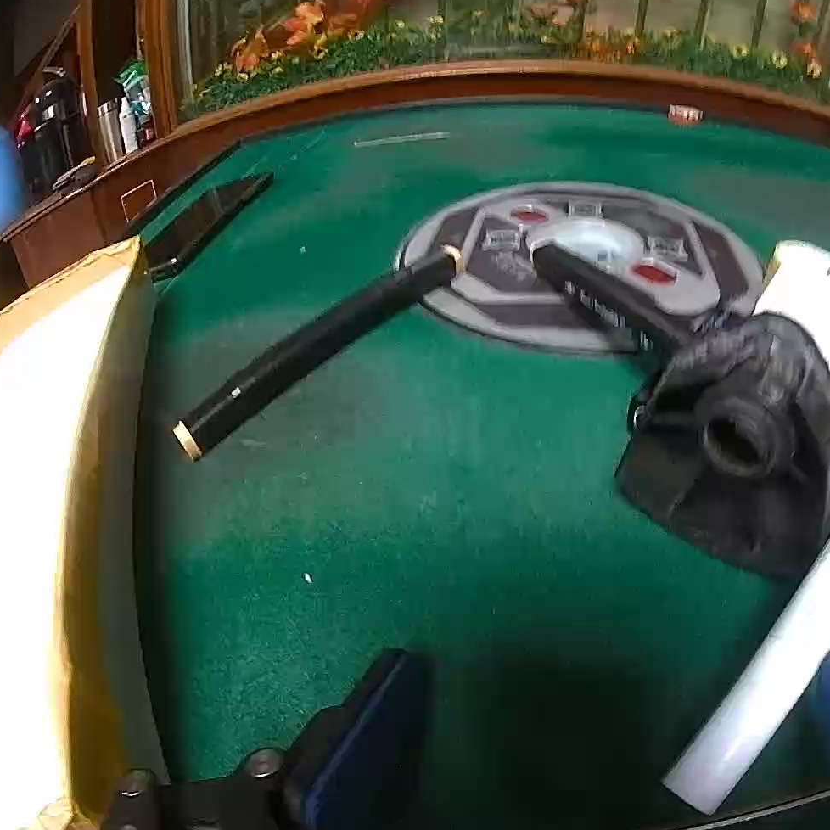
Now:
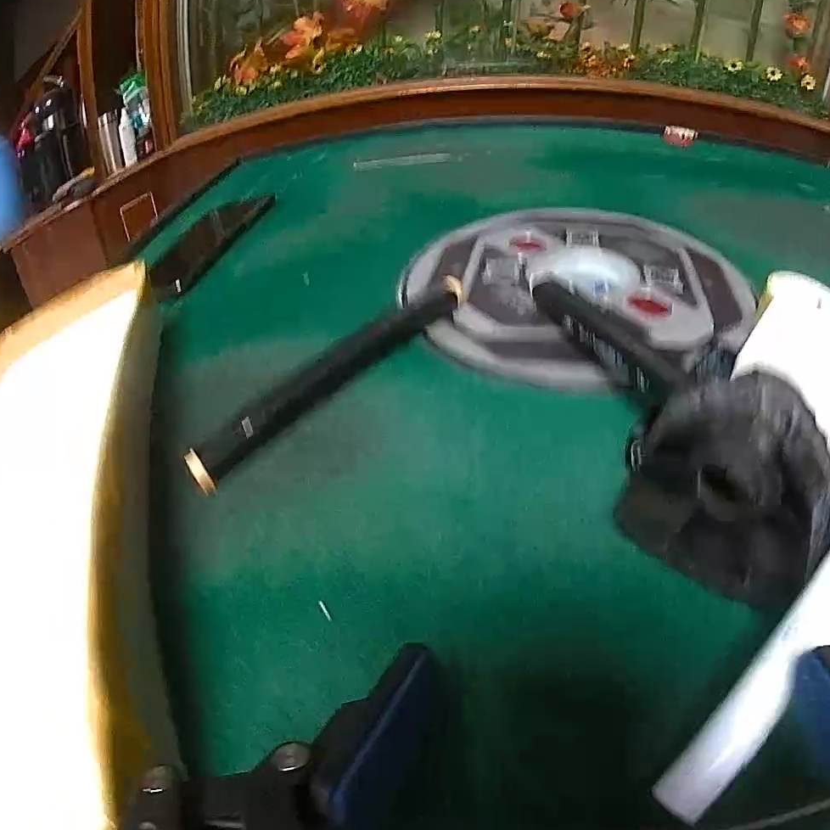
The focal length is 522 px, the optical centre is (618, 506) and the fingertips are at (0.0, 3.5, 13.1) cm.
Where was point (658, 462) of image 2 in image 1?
[662, 420]
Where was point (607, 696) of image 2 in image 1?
[608, 679]
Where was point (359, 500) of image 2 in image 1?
[357, 465]
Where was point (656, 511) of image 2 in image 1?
[659, 472]
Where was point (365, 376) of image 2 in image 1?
[362, 342]
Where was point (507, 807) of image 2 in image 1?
[501, 798]
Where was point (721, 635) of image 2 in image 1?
[729, 610]
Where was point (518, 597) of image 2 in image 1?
[516, 571]
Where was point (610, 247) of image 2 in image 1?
[614, 218]
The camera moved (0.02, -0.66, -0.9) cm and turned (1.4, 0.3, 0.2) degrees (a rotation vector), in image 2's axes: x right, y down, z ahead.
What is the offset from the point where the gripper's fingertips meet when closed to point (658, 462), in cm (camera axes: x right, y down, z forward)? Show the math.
Match in image 1: (662, 420)
Lens distortion: small
With the camera's turn undone = (662, 420) rotated by (-1.4, -0.3, -0.2) degrees = (659, 433)
Disparity in y = 433 - 462 = -29 px
Pixels from centre = 433 - 506 = -73 px
Depth = (focal length × move down - pixels from centre × move ahead) / disparity = (522 × (-0.66) - (-73) × (-0.9)) / (-29) = (-344.52 - 65.7) / (-29) = -410.22 / (-29) = 14.1 cm
Right of the camera = (x - centre x) × depth / focal length = (658 - 618) × 14.1 / 522 = 1.1 cm
Down from the camera = (y - centre y) × depth / focal length = (462 - 506) × 14.1 / 522 = -1.2 cm
Offset = (right, down, depth) - fingertips = (1.1, -1.2, 14.1) - (0.0, 3.5, 13.1) = (1.1, -4.7, 1.0) cm
Would closing now pinch that exact spot? no
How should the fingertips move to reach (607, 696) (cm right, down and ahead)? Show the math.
Match in image 1: (608, 679)
Lens distortion: too large to triangulate
Estimated depth ≈ 13.4 cm
Right of the camera ≈ -0.3 cm
Down from the camera ≈ 5.1 cm
Offset = (right, down, depth) - fingertips = (-0.3, 5.1, 13.4) - (0.0, 3.5, 13.1) = (-0.3, 1.6, 0.3) cm
Would closing now pinch that exact spot? maybe
